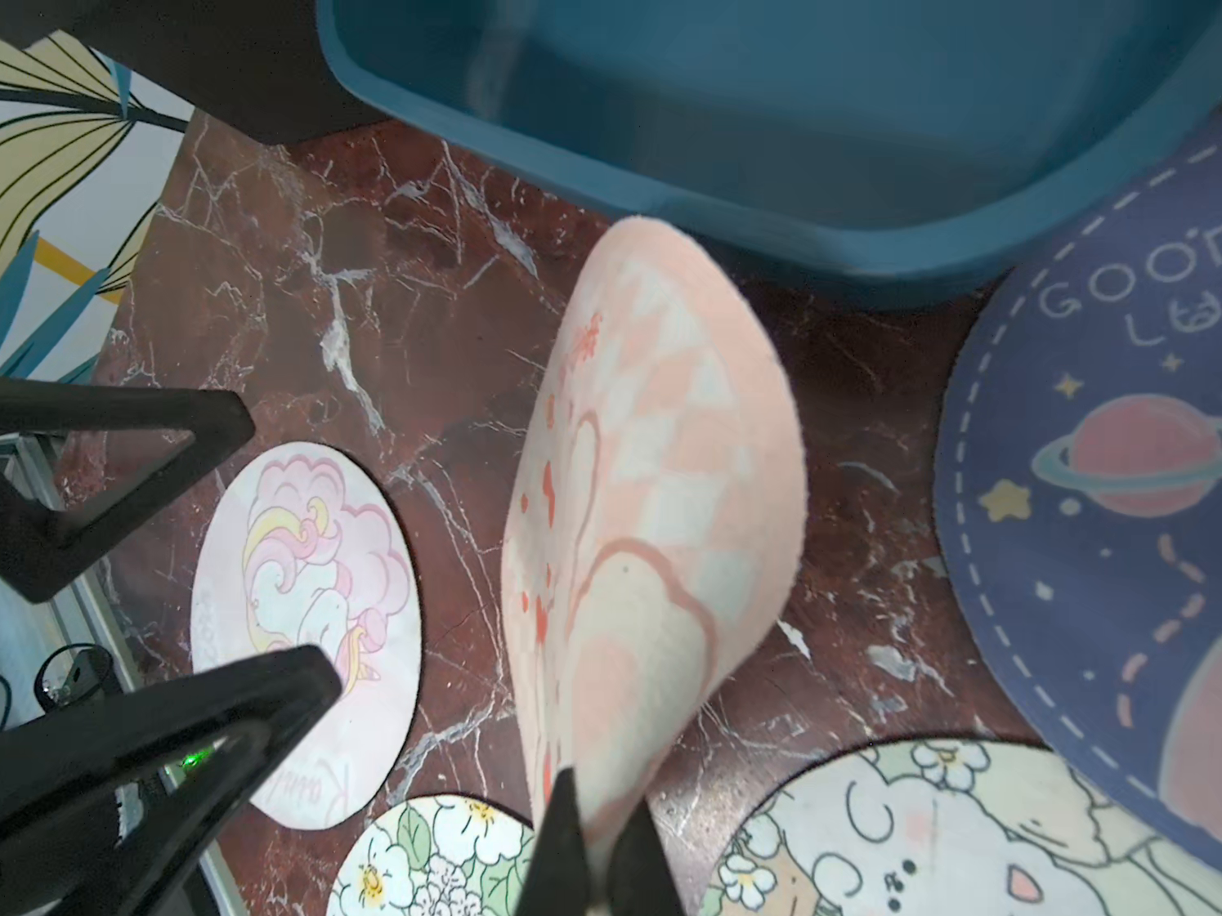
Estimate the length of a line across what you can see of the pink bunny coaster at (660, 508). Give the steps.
Actual size ~ 7.7 cm
Opposite edges: (580, 797), (725, 275)
Size in the image = sqrt((725 - 580)**2 + (797 - 275)**2) = 542 px
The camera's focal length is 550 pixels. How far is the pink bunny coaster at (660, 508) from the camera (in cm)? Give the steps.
Distance = focal length * actual size / size in the image = 550 * 7.7 / 542 = 7.8 cm
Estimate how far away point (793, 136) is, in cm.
17.6
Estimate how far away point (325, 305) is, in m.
0.288
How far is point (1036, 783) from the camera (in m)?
0.142
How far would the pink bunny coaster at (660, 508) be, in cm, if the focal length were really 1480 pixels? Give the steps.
Distance = focal length * actual size / size in the image = 1480 * 7.7 / 542 = 21.0 cm
